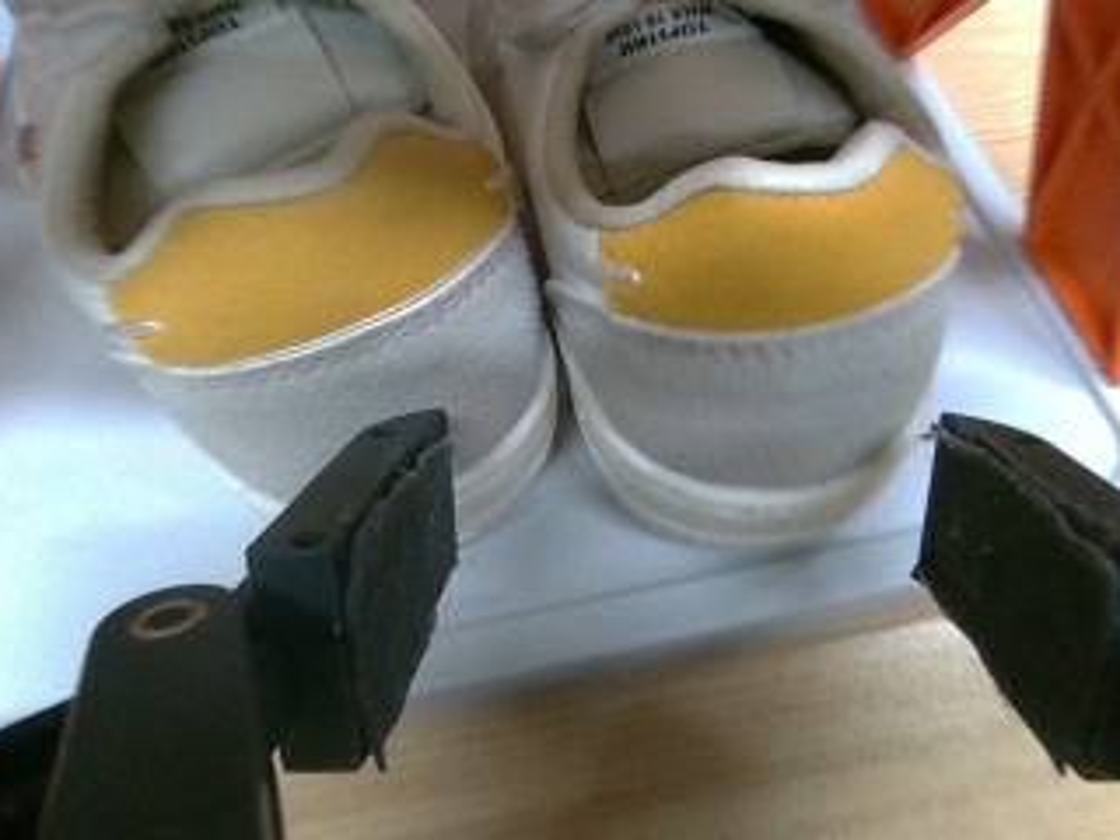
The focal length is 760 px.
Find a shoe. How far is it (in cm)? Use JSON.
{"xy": [264, 148], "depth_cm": 10.7}
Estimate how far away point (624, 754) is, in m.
0.125
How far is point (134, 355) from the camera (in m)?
0.090
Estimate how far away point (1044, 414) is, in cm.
14.9
